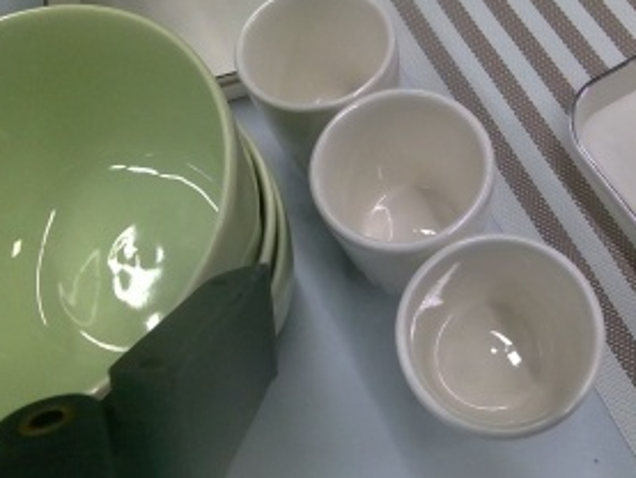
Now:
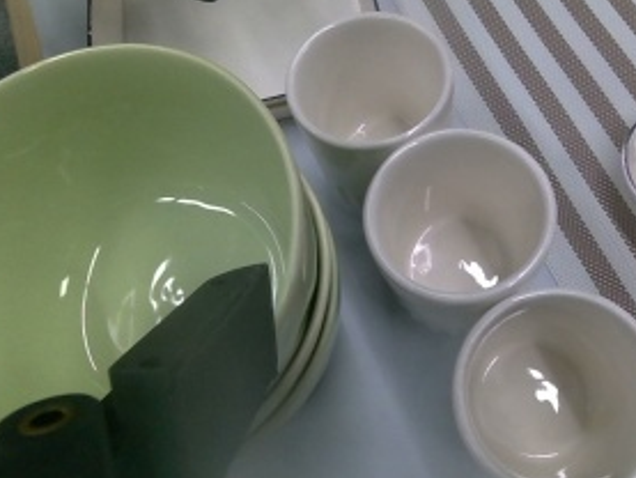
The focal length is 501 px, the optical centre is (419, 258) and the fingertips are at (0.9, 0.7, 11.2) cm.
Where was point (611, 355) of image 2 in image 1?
[554, 299]
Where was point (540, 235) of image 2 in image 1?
[480, 181]
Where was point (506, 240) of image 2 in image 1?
[453, 197]
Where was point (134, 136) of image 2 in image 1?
[84, 101]
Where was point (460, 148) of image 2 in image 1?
[403, 107]
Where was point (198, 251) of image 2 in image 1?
[152, 218]
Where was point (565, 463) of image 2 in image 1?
[519, 411]
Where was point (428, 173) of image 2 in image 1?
[374, 133]
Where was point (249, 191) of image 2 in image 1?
[198, 155]
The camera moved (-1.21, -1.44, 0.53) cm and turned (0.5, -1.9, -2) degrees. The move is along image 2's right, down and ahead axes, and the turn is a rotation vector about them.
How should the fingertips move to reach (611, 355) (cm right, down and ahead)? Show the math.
Same point in image 1: (554, 299)
Lens distortion: small
Corrected for the turn = (554, 299) rotated by (-0.5, 1.9, 2) degrees = (570, 309)
Shift in y = 309 - 355 = -46 px
Pixels from centre = 309 - 258 = 51 px
Depth = (focal length * move down - pixels from centre * move ahead) / shift = (501 * (-1.44) - 51 * 0.53) / (-46) = (-721.44 - 27.03) / (-46) = -748.47 / (-46) = 16.3 cm
Right of the camera = (x - centre x) * depth / focal length = (611 - 419) * 16.3 / 501 = 6.2 cm
Down from the camera = (y - centre y) * depth / focal length = (355 - 258) * 16.3 / 501 = 3.2 cm
From the fingertips = (right, down, depth) - fingertips = (6.2, 3.2, 16.3) - (0.9, 0.7, 11.2) = (5.3, 2.5, 5.1) cm
Between the fingers? no
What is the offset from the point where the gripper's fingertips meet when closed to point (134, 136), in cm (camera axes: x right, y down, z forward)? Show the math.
Same point in image 1: (84, 101)
Lens distortion: small
Corrected for the turn = (84, 101) rotated by (-0.5, 1.9, 2) degrees = (114, 98)
Shift in y = 98 - 136 = -38 px
Pixels from centre = 98 - 258 = -160 px
Depth = (focal length * move down - pixels from centre * move ahead) / shift = (501 * (-1.44) - (-160) * 0.53) / (-38) = (-721.44 - (-84.8)) / (-38) = -636.64 / (-38) = 16.8 cm
Right of the camera = (x - centre x) * depth / focal length = (134 - 419) * 16.8 / 501 = -9.6 cm
Down from the camera = (y - centre y) * depth / focal length = (136 - 258) * 16.8 / 501 = -4.1 cm
From the fingertips = (right, down, depth) - fingertips = (-9.6, -4.1, 16.8) - (0.9, 0.7, 11.2) = (-10.5, -4.8, 5.6) cm
Between the fingers? no
